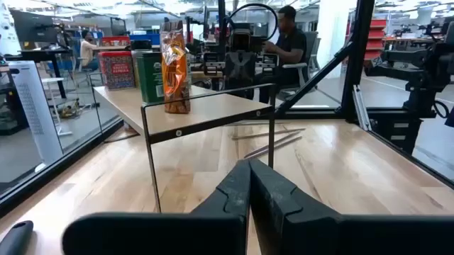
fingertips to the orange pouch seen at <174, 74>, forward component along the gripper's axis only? The orange pouch seen at <174, 74> is 22.2 cm ahead.
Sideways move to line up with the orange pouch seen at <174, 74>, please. It comes to 8.4 cm to the left.
